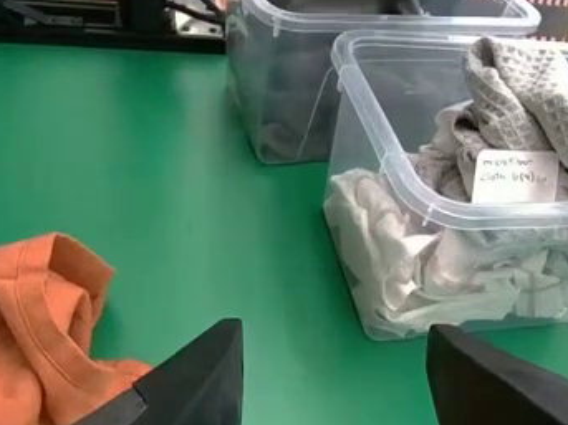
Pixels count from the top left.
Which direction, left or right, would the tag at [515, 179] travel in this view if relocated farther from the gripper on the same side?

Right.

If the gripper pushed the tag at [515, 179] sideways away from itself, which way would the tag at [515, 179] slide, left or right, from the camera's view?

Right.

